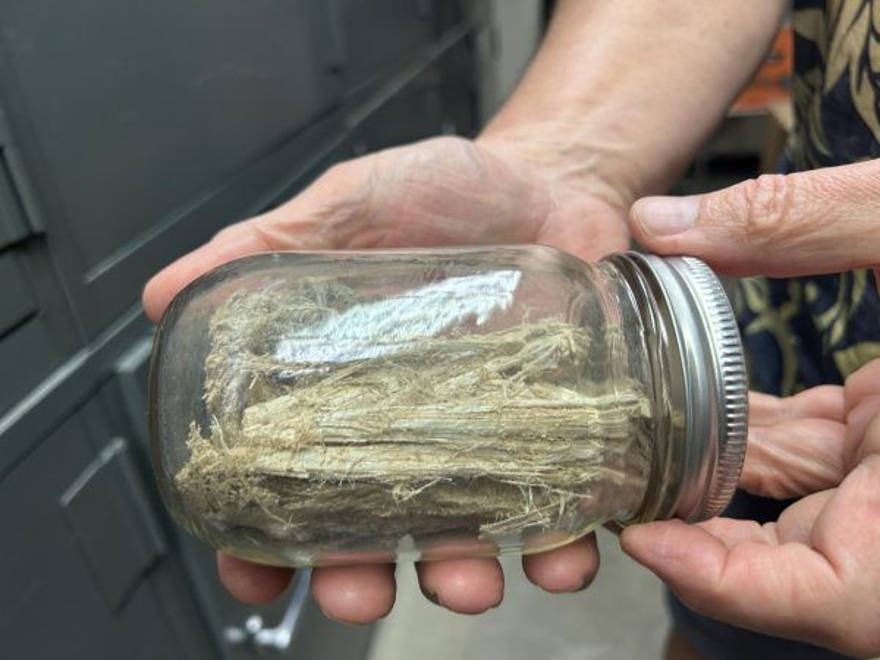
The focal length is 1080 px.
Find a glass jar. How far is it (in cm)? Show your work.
Position in the image: (445, 399)
Edge pixels: (150, 412), (744, 386)
Size in pixels = √((744 - 150)² + (412 - 386)²) = 595 px
True size ≈ 13.8 cm
Depth = focal length · true size / size in pixels = 1080 · 13.8 / 595 = 25.0 cm
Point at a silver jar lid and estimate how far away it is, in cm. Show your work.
Position in the image: (703, 385)
Edge pixels: (688, 258), (715, 514)
Size in pixels = √((715 - 688)² + (514 - 258)²) = 257 px
True size ≈ 5.9 cm
Depth = focal length · true size / size in pixels = 1080 · 5.9 / 257 = 24.8 cm
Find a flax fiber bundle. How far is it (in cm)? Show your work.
Position in the image: (401, 431)
Edge pixels: (194, 427), (638, 436)
Size in pixels = √((638 - 194)² + (436 - 427)²) = 444 px
True size ≈ 10.1 cm
Depth = focal length · true size / size in pixels = 1080 · 10.1 / 444 = 24.6 cm
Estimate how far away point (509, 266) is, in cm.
28.1
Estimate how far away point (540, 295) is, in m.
0.272
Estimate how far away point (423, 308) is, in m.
0.265
